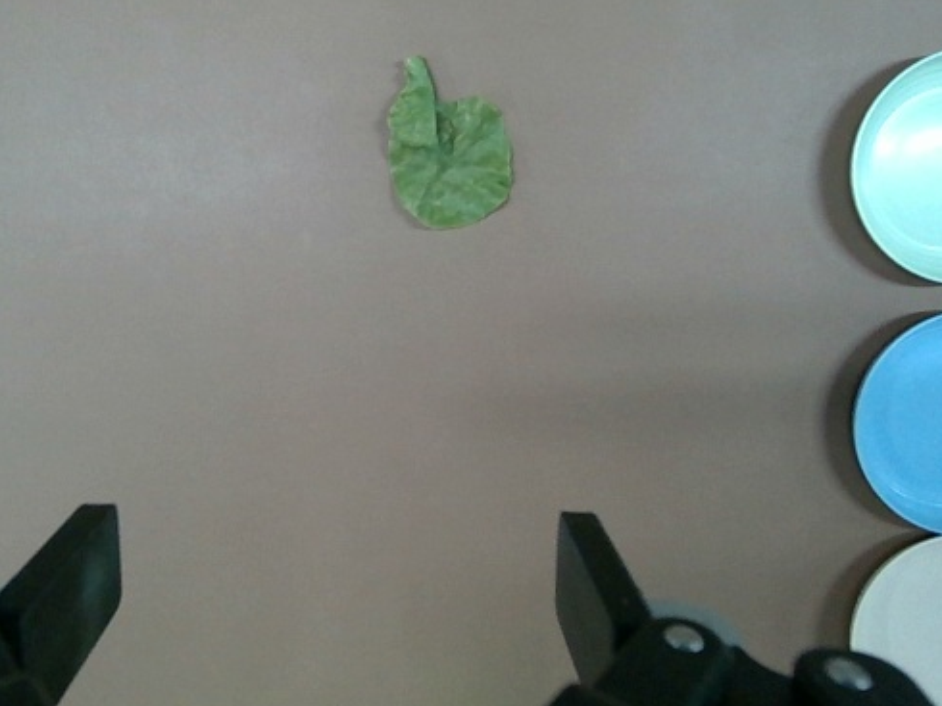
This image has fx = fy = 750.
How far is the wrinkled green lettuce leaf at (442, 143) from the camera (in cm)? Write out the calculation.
True span ≈ 10.4 cm
Edges: (389, 143), (510, 143)
Span in pixels = 510 - 389 = 121 px
Depth = focal length · true span / span in pixels = 750 · 10.4 / 121 = 64.5 cm
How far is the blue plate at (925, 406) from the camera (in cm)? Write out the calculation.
True span ≈ 17.9 cm
Edges: (924, 322), (924, 528)
Span in pixels = 528 - 322 = 206 px
Depth = focal length · true span / span in pixels = 750 · 17.9 / 206 = 65.2 cm
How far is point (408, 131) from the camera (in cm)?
64.2
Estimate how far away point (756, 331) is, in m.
0.655
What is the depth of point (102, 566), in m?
0.145
